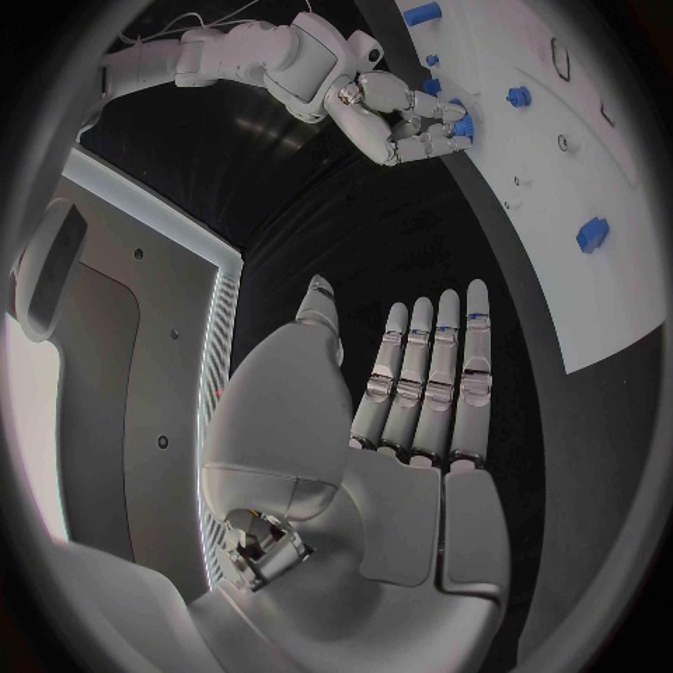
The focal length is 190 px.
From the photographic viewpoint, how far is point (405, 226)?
0.67 metres

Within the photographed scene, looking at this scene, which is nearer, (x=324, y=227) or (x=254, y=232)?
(x=324, y=227)

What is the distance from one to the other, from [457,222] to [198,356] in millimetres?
1818

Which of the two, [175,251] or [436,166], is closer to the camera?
[436,166]

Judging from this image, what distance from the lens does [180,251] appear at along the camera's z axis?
131.3 cm

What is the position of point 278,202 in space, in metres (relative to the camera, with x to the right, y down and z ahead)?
(-0.514, -0.921, 1.412)

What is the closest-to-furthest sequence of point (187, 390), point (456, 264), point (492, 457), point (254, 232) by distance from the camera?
point (492, 457) < point (456, 264) < point (187, 390) < point (254, 232)

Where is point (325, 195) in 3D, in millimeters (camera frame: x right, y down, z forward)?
(-84, -722, 1076)

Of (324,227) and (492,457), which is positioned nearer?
(492,457)

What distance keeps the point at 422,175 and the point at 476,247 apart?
0.38m

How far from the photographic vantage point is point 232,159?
1.05 m

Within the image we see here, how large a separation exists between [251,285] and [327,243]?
86.0 centimetres

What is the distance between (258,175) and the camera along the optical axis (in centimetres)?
119.9

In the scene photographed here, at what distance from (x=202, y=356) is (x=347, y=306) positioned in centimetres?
133.0

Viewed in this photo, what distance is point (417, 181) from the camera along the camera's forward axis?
0.68 m

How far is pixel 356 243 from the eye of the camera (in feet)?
2.68

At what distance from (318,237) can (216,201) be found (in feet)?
3.80

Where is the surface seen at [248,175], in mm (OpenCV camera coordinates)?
(-705, -1018, 1186)

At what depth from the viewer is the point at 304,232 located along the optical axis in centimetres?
112.3

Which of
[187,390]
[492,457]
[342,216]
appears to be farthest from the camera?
[187,390]

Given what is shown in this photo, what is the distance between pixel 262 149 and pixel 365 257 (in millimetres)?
1053

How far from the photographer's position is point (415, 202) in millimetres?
666

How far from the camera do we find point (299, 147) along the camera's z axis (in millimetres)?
1044
